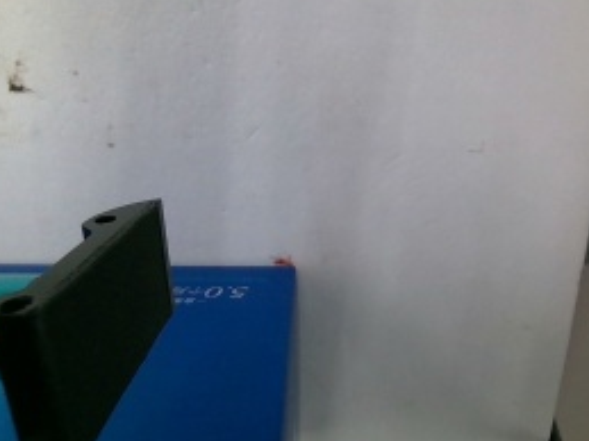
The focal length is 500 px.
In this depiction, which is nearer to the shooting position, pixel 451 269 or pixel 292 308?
pixel 292 308

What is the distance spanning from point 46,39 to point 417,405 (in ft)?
0.797

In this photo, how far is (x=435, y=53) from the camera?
0.202 meters

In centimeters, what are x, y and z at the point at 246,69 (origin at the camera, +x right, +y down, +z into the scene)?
(-1.9, -6.3, 20.8)

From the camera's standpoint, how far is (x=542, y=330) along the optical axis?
0.241 meters

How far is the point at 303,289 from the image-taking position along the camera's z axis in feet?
0.783

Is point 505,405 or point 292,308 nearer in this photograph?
point 292,308

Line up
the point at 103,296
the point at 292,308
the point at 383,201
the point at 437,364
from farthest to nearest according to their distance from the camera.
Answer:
the point at 437,364
the point at 383,201
the point at 292,308
the point at 103,296

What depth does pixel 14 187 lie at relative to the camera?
0.749 feet

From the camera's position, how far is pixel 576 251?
0.227 m

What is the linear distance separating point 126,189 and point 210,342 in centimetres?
8.8

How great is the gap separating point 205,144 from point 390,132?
0.080m

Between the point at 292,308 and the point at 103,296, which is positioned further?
the point at 292,308

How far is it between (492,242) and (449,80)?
7.9 cm

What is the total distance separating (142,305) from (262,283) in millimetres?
123

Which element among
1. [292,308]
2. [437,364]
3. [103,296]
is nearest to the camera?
[103,296]

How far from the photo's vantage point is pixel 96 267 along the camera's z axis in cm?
7.8

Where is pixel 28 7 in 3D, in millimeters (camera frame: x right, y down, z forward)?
(-105, -85, 205)

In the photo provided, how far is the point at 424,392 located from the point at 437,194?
10.8cm

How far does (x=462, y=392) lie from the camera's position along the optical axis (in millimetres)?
254

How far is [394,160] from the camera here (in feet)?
0.713

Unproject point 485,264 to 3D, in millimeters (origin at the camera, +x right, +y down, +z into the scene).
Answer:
(92, 21, 231)

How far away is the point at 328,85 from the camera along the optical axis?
0.208 meters
